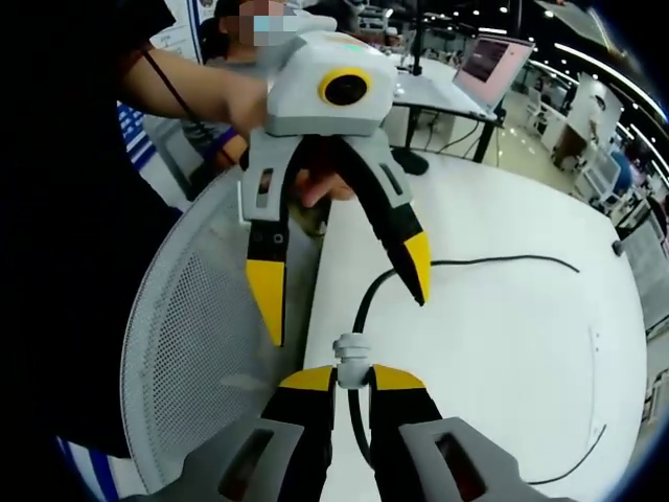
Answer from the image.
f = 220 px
Input: Find the depth of point (x=208, y=420).
A: 11 cm
B: 7 cm
C: 16 cm
Output: C
Input: Find the depth of point (x=429, y=305).
A: 13 cm
B: 29 cm
C: 61 cm
Output: B
Input: Find the depth of point (x=384, y=324).
A: 70 cm
B: 28 cm
C: 44 cm
Output: B
Input: Find the depth of point (x=401, y=322).
A: 55 cm
B: 28 cm
C: 14 cm
Output: B
Input: Find the depth of point (x=272, y=230).
A: 24 cm
B: 12 cm
Output: B
Input: Find the depth of point (x=437, y=279).
A: 8 cm
B: 31 cm
C: 16 cm
D: 4 cm
Output: B
Input: Depth of point (x=471, y=229) from the viewer?
A: 59 cm
B: 35 cm
Output: B
Input: Between point (x=272, y=230) and point (x=401, y=322), how far is it?
A: 10 cm
B: 22 cm
C: 5 cm
D: 47 cm
Output: B
